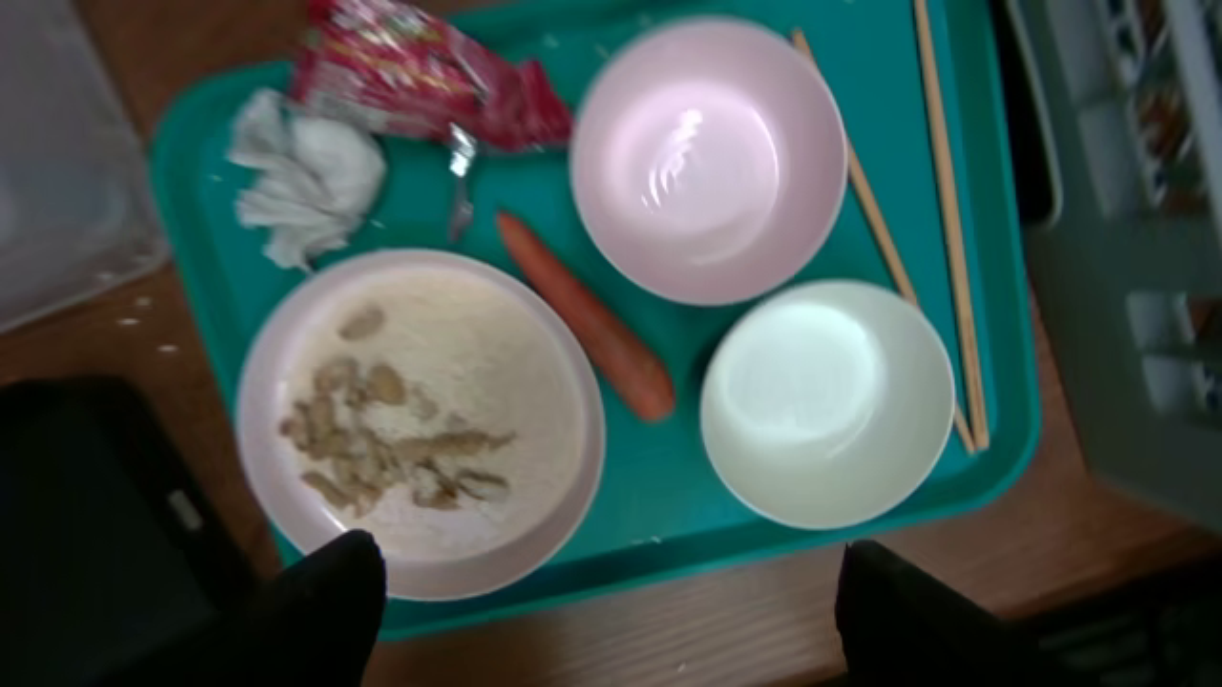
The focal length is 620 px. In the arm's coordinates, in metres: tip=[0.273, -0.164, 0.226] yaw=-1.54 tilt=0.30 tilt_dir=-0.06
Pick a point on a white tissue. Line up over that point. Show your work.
White tissue: at (319, 163)
Spot straight below the gripper: (600, 344)
Error right in the picture ~ -0.129 m
Error up in the picture ~ 0.085 m
Picture right, in the arm's axes = (cos(yaw), sin(yaw)) = (cos(-1.54), sin(-1.54)) = (0.031, -1.000)
Picture up, in the arm's axes = (-sin(yaw), cos(yaw)) = (1.000, 0.031)
Move = error right * picture right + error up * picture up = -0.129 * (0.031, -1.000) + 0.085 * (1.000, 0.031) = (0.081, 0.132) m
Target = tip + move = (0.273, -0.164) + (0.081, 0.132) = (0.354, -0.032) m
Distance to move = sqrt(0.081**2 + 0.132**2) = 0.155 m
Lined up before moving (within 0.02 m)? 0.155 >= 0.02, so no
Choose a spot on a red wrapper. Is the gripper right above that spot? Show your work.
Red wrapper: at (392, 75)
Spot straight below the gripper: (600, 344)
Error right in the picture ~ -0.094 m
Error up in the picture ~ 0.123 m
Picture right, in the arm's axes = (cos(yaw), sin(yaw)) = (cos(-1.54), sin(-1.54)) = (0.031, -1.000)
Picture up, in the arm's axes = (-sin(yaw), cos(yaw)) = (1.000, 0.031)
Move = error right * picture right + error up * picture up = -0.094 * (0.031, -1.000) + 0.123 * (1.000, 0.031) = (0.120, 0.098) m
Target = tip + move = (0.273, -0.164) + (0.120, 0.098) = (0.393, -0.066) m
Distance to move = sqrt(0.120**2 + 0.098**2) = 0.155 m
Lined up (within 0.02 m)? 0.155 >= 0.02, so no
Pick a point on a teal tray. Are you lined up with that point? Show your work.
Teal tray: at (669, 527)
Spot straight below the gripper: (600, 344)
Error right in the picture ~ 0.040 m
Error up in the picture ~ -0.108 m
Picture right, in the arm's axes = (cos(yaw), sin(yaw)) = (cos(-1.54), sin(-1.54)) = (0.031, -1.000)
Picture up, in the arm's axes = (-sin(yaw), cos(yaw)) = (1.000, 0.031)
Move = error right * picture right + error up * picture up = 0.040 * (0.031, -1.000) + (-0.108) * (1.000, 0.031) = (-0.107, -0.043) m
Target = tip + move = (0.273, -0.164) + (-0.107, -0.043) = (0.166, -0.207) m
Distance to move = sqrt((-0.107)**2 + (-0.043)**2) = 0.115 m
Lined up (within 0.02 m)? 0.115 >= 0.02, so no
